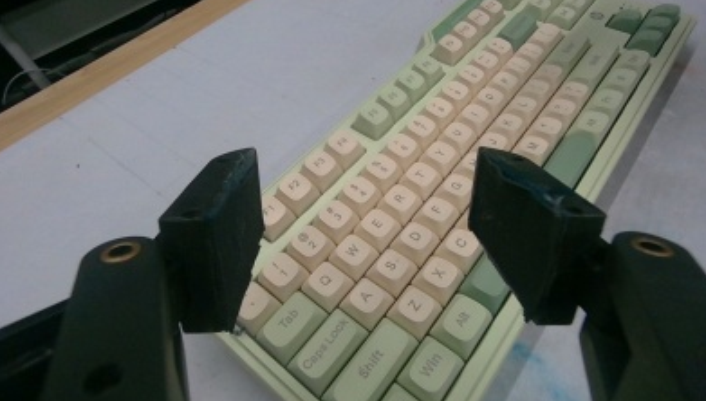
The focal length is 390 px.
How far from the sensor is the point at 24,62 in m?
1.255

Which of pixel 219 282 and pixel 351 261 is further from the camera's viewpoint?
pixel 351 261

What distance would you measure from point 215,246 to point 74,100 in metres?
0.386

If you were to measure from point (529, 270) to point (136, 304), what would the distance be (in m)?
0.077

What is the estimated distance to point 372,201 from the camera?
0.199m

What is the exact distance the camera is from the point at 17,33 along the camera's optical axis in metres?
1.225

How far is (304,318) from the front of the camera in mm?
164

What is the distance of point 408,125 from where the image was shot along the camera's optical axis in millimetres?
224

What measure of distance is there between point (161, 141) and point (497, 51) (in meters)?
0.249

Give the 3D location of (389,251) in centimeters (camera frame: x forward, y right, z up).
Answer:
(18.1, 1.7, -2.4)

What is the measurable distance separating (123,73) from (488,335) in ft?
1.302

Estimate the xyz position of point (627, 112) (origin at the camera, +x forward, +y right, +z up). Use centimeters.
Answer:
(23.3, 16.2, 5.2)

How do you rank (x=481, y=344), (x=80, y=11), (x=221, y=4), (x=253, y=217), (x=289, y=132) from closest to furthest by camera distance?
(x=253, y=217), (x=481, y=344), (x=289, y=132), (x=221, y=4), (x=80, y=11)

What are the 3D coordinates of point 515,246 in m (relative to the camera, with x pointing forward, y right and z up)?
(0.091, 0.038, -0.011)

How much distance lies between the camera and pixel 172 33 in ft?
1.374

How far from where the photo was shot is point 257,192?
0.347 ft

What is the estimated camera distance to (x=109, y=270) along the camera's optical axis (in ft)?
0.225

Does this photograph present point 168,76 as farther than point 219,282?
Yes

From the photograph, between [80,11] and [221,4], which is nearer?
[221,4]

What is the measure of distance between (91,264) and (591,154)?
0.229 meters

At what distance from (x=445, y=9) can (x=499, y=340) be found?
317mm

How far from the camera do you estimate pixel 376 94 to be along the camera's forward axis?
0.798 feet

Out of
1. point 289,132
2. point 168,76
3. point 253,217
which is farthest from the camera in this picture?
point 168,76
